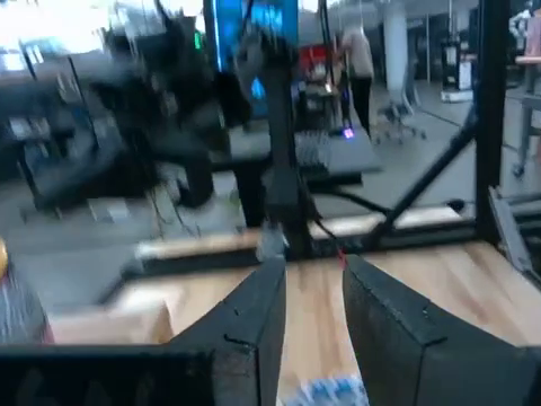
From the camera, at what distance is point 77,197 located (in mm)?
294

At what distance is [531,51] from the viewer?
3.08 meters

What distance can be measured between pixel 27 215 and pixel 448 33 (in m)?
5.59

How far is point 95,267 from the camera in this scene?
269.1 centimetres

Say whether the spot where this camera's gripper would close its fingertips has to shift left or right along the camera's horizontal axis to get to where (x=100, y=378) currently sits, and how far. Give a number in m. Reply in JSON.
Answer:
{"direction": "left", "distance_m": 0.030}

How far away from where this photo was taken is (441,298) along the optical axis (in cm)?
55.2

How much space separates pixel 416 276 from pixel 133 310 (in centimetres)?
46.2

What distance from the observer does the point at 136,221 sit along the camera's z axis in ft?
11.41

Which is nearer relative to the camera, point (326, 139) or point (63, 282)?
point (326, 139)

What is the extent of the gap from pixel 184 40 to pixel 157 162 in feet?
0.43

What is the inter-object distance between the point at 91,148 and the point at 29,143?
4.77 m

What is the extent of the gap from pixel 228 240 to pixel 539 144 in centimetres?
341.6

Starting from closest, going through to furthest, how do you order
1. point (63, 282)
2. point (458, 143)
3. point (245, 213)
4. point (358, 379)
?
point (358, 379)
point (458, 143)
point (245, 213)
point (63, 282)

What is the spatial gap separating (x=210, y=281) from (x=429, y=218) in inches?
19.11

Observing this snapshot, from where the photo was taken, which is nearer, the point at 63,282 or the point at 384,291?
the point at 384,291

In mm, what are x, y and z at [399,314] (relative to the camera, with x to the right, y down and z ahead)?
(25, 21, 68)

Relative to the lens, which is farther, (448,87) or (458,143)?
(448,87)

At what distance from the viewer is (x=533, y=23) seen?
3005 mm

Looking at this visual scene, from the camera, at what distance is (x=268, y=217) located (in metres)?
0.71

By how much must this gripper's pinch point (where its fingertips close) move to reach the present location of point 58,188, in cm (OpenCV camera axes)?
(-17.7, -3.1, 17.6)

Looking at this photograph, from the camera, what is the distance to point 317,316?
1.838 feet

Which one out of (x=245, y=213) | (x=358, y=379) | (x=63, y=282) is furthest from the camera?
(x=63, y=282)

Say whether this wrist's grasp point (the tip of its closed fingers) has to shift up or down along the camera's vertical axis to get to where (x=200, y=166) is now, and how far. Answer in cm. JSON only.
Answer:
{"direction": "up", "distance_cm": 5.0}

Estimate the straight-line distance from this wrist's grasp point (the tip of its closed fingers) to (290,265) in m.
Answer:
0.62

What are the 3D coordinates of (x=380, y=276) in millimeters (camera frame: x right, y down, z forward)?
(27, 18, 88)

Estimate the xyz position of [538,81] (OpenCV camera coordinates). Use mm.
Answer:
(2428, -1099, 3220)

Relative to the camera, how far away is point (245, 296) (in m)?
0.08
